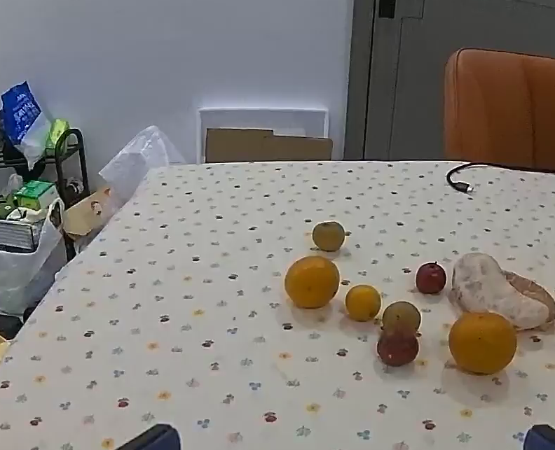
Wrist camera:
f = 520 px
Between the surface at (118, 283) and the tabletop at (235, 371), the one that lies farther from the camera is the surface at (118, 283).
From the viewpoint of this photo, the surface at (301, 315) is 14.6 inches away.
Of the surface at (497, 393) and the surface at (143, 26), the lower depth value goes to the surface at (497, 393).
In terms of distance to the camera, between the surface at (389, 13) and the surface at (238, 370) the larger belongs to the surface at (389, 13).
